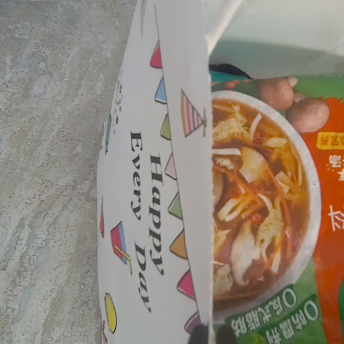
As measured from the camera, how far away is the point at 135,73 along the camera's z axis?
0.478 feet

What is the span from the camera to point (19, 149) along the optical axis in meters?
0.326

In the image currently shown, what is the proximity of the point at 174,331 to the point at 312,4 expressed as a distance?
0.141 meters

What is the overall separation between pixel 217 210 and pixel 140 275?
4.3cm

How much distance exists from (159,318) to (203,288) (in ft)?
0.148

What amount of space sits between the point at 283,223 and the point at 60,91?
0.277 metres

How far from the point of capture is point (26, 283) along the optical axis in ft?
1.017

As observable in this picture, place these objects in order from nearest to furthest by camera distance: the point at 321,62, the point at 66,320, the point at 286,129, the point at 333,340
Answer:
the point at 333,340
the point at 286,129
the point at 321,62
the point at 66,320

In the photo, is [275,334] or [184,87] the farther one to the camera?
[275,334]

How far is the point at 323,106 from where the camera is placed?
0.490 ft

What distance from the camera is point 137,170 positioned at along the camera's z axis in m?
0.147

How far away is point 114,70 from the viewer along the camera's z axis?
36.1 cm

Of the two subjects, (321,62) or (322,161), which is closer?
(322,161)

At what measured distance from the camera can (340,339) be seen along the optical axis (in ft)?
0.408

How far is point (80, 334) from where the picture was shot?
31.3 cm

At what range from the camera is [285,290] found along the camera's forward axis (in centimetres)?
13.3

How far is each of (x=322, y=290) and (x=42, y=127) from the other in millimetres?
290

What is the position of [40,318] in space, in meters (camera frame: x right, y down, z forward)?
(-0.111, 0.119, 0.308)

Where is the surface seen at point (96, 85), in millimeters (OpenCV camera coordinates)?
(-77, -86, 353)

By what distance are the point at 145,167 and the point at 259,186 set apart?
0.174 feet

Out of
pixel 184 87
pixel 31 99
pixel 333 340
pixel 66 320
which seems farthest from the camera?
pixel 31 99

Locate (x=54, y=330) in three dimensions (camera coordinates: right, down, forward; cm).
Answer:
(-10.0, 12.9, 30.9)

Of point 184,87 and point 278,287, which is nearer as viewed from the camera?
point 184,87
